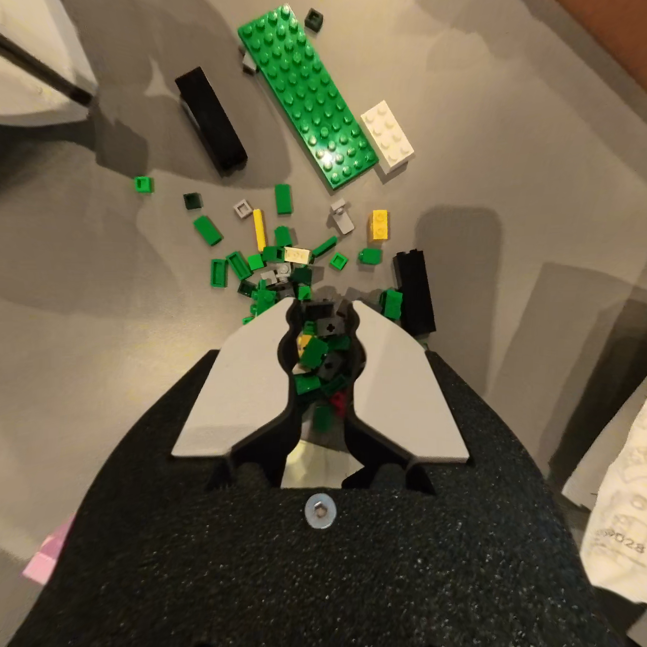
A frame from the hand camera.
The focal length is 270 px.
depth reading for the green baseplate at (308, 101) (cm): 15.0
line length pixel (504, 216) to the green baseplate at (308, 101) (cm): 13.4
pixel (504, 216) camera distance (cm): 16.7
